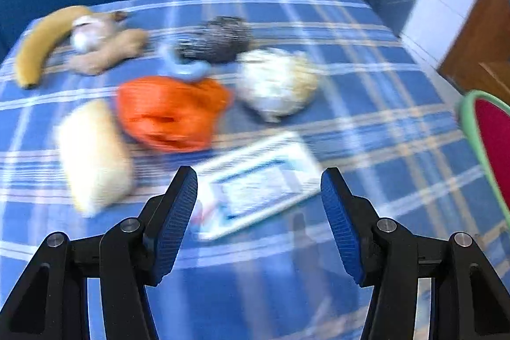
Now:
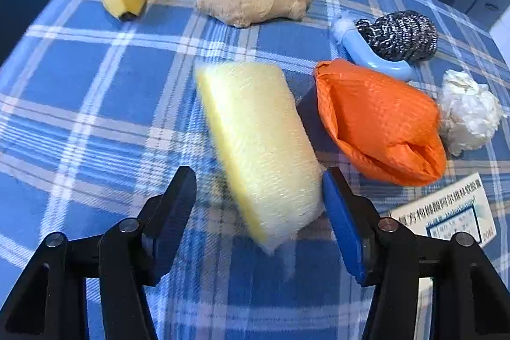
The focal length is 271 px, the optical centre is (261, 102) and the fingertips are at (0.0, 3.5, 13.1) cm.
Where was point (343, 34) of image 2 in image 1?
[163, 56]
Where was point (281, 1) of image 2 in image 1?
[118, 47]
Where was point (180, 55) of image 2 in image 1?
[61, 103]
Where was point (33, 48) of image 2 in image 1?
out of view
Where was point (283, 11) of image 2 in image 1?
[122, 54]
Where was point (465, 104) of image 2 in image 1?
[254, 75]
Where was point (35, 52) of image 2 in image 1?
out of view
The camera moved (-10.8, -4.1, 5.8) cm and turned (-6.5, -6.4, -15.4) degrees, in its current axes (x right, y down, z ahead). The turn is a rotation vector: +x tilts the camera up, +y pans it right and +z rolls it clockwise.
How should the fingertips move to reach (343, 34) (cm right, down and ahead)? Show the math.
Match in image 1: (163, 56)
Lens distortion: too large to triangulate
Depth ~ 18.6 cm
Right of the camera ~ 6.0 cm
Down from the camera ~ -4.9 cm
From the fingertips = (right, down, depth) - fingertips = (6.0, -4.9, 18.6) - (0.0, 3.5, 13.1) = (6.0, -8.4, 5.5) cm
Between the fingers? no
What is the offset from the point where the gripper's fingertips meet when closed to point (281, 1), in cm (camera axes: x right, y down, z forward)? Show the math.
Match in image 1: (118, 47)
Lens distortion: too large to triangulate
Depth ~ 18.7 cm
Right of the camera ~ 1.5 cm
Down from the camera ~ -7.3 cm
From the fingertips = (right, down, depth) - fingertips = (1.5, -7.3, 18.7) - (0.0, 3.5, 13.1) = (1.5, -10.8, 5.6) cm
Between the fingers? no
